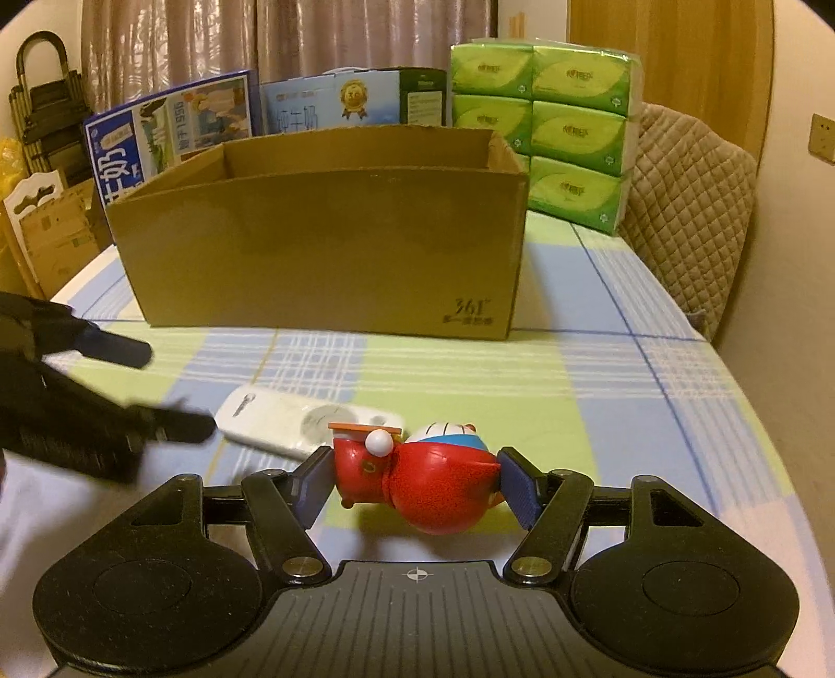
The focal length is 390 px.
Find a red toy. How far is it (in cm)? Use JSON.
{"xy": [439, 479], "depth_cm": 11.5}
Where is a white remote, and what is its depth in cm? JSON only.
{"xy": [288, 424], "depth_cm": 20.9}
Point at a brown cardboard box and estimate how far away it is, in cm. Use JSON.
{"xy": [395, 229], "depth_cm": 23.6}
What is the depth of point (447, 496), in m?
0.114
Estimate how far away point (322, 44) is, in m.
1.049
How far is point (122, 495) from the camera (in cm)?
17.8
